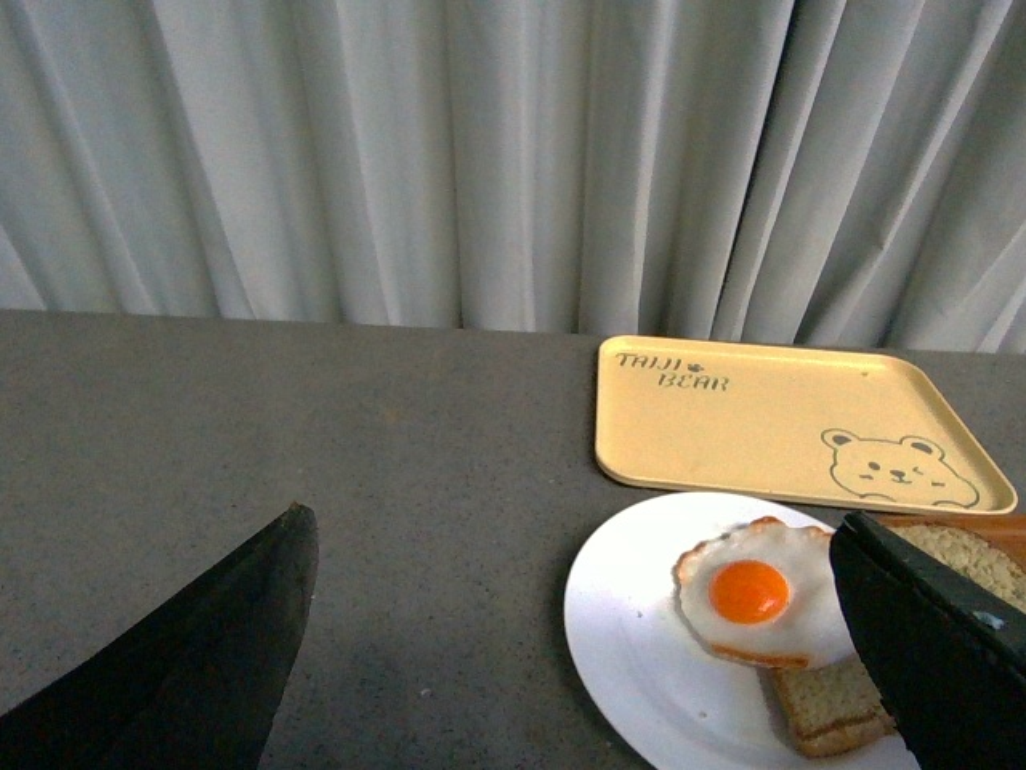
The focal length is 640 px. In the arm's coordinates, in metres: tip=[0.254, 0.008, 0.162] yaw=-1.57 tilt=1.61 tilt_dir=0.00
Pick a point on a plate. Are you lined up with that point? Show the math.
Plate: pixel (643, 628)
Spot straight below the gripper: below the picture
Offset right in the picture ≈ 0.076 m
Offset up in the picture ≈ 0.186 m
Picture right, in the arm's axes = (cos(yaw), sin(yaw)) = (cos(-1.57), sin(-1.57)) = (0.001, -1.000)
Picture up, in the arm's axes = (-sin(yaw), cos(yaw)) = (1.000, 0.001)
Move = offset right × picture right + offset up × picture up = 0.076 × (0.001, -1.000) + 0.186 × (1.000, 0.001) = (0.186, -0.076) m
Target = tip + move = (0.254, 0.008) + (0.186, -0.076) = (0.440, -0.068) m
Length of the move = √(0.186² + (-0.076)²) = 0.201 m
Lined up (within 0.02 m)? 0.201 ≥ 0.02, so no
